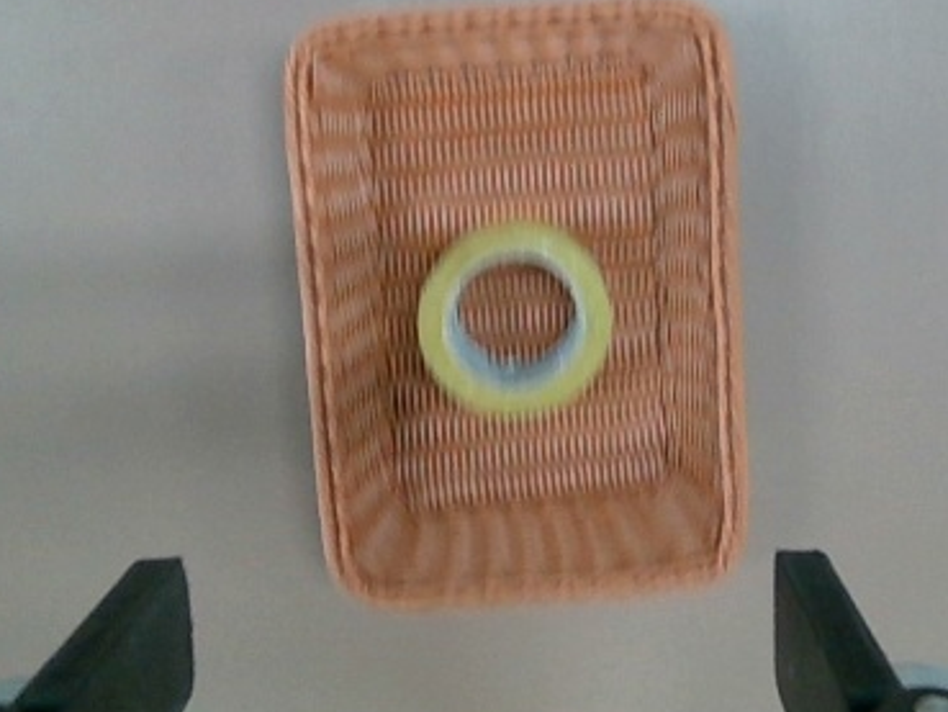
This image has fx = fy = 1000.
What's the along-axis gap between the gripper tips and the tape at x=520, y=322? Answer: 0.445 meters
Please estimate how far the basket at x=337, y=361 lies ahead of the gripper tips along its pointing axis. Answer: 0.400 meters
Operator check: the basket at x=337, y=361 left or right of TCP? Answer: left
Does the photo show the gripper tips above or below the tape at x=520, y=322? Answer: below
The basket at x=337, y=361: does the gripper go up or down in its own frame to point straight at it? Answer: down
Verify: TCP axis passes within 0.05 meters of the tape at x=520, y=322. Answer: no
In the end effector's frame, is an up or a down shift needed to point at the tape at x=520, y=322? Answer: down
